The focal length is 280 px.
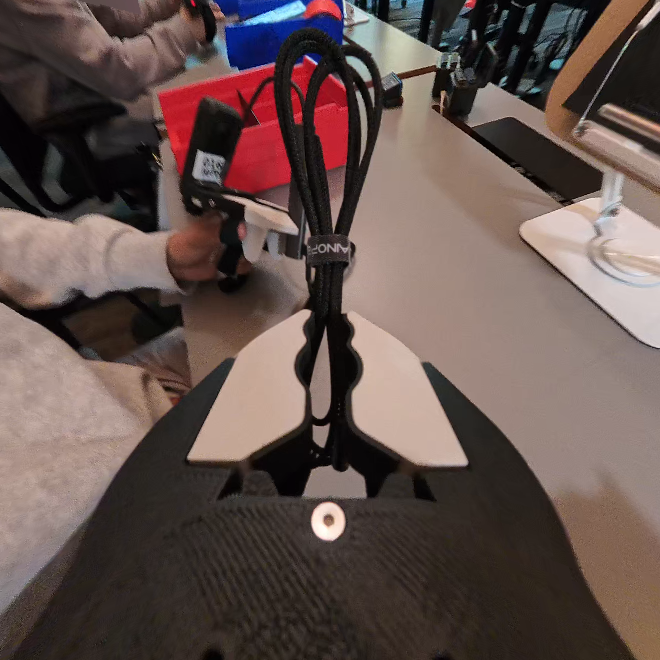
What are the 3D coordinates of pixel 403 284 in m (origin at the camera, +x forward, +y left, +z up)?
(0.369, -0.098, 0.061)

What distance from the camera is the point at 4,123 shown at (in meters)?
0.77

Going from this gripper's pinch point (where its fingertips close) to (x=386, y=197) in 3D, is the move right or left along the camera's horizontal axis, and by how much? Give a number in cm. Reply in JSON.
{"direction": "right", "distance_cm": 9.4}

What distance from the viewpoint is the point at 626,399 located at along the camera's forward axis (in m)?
0.28

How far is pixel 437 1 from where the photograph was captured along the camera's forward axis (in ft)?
7.44

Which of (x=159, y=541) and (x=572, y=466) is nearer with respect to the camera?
(x=159, y=541)

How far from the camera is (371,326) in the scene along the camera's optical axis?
0.12m

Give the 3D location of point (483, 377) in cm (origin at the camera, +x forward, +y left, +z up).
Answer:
(29.9, -16.6, -5.1)

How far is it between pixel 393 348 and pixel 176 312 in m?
1.33

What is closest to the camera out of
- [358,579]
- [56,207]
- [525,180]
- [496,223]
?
[358,579]

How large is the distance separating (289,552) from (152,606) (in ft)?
0.07

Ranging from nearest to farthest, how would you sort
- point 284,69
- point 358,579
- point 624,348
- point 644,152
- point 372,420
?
1. point 358,579
2. point 372,420
3. point 284,69
4. point 644,152
5. point 624,348

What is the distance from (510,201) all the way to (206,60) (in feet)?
3.19

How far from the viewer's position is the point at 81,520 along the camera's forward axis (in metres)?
0.21

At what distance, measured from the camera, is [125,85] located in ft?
2.42

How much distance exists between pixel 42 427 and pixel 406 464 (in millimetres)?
320

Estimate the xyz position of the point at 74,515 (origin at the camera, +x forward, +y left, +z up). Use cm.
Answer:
(21.1, 19.5, -14.1)

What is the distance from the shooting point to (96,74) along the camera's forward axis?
69.9cm

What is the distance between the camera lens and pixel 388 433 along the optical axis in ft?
0.23

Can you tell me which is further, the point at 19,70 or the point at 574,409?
the point at 19,70

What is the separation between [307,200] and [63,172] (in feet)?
4.06

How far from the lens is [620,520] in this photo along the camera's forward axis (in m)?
0.23

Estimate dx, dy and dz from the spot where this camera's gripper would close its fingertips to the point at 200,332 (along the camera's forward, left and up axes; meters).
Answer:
(0.204, 0.163, -0.010)

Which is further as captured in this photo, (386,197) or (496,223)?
(386,197)

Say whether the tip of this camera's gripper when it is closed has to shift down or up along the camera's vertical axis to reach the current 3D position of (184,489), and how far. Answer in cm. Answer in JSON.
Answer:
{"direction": "down", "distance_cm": 4.1}

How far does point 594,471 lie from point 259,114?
73.9 centimetres

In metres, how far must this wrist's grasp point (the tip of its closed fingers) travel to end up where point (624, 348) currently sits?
0.36
